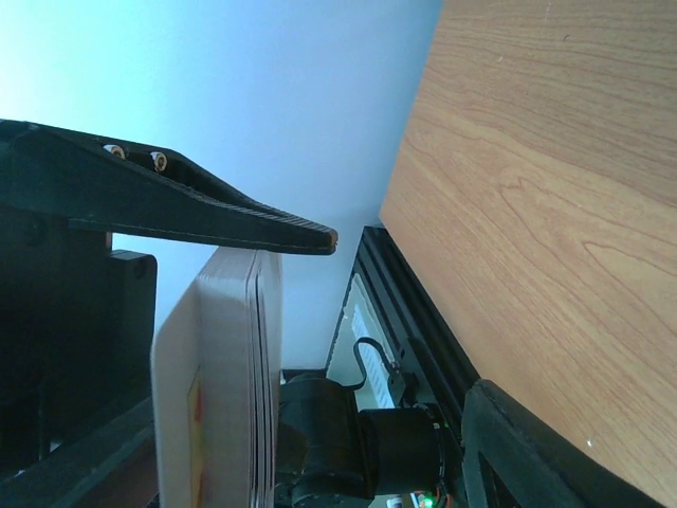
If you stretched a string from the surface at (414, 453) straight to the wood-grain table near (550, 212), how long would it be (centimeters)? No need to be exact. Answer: 20 cm
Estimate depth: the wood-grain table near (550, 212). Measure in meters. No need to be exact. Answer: 0.25 m
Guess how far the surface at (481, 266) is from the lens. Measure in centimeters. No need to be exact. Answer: 31 cm
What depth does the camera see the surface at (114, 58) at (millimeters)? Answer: 409 mm
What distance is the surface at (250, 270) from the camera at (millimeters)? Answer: 82 mm
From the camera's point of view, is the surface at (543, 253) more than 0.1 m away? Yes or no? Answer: yes
